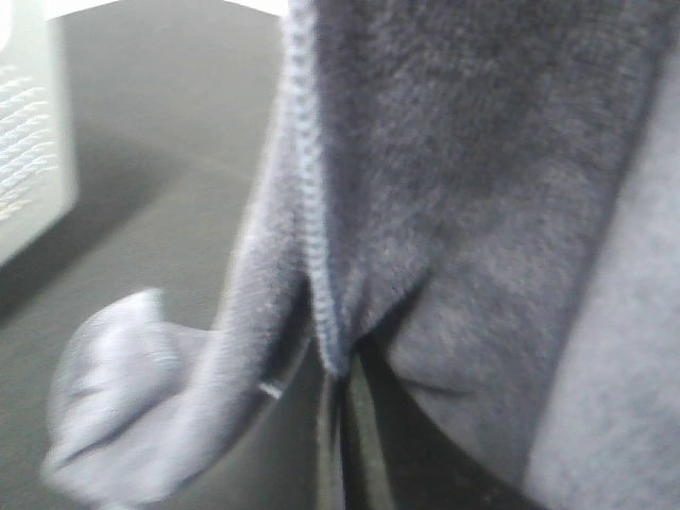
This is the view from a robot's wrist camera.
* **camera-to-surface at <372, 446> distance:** 3.0 inches
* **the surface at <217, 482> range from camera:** 2.6 inches
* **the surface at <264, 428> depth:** 3.1 inches
